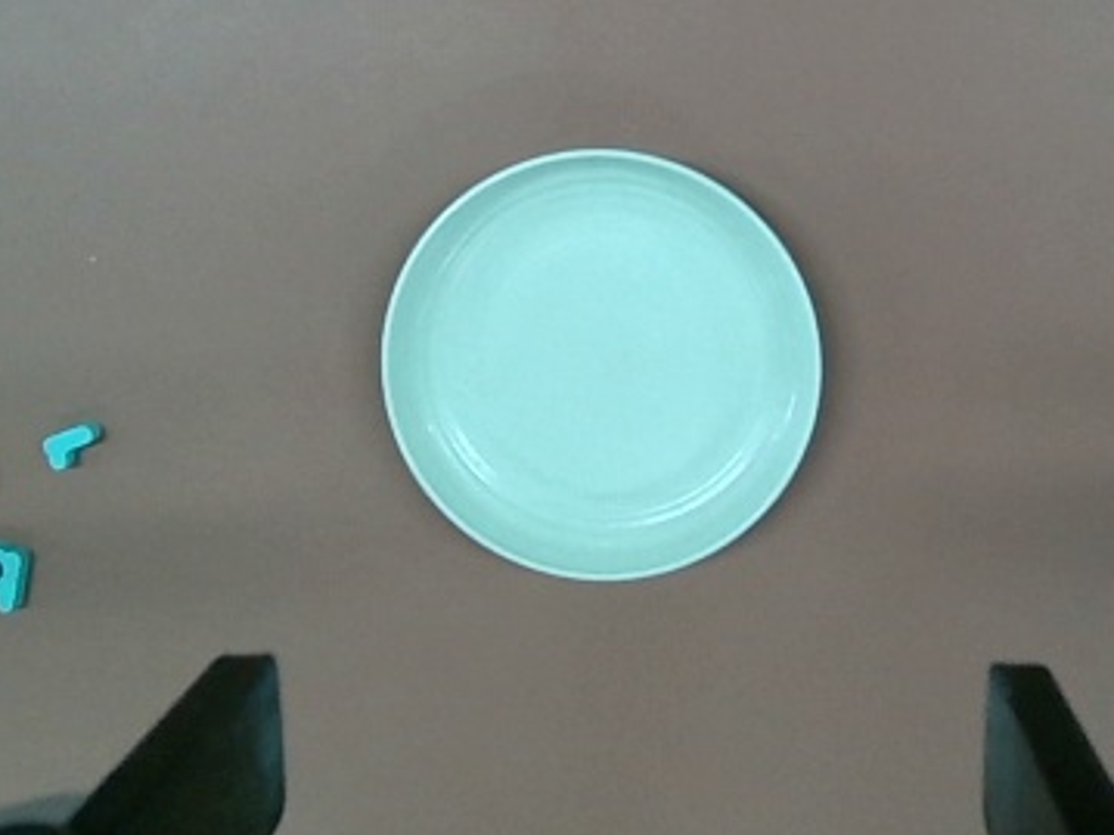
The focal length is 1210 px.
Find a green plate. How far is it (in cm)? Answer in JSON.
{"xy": [603, 333], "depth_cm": 55.7}
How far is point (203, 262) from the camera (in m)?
0.564
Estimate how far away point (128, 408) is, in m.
0.574
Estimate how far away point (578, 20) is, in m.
0.545
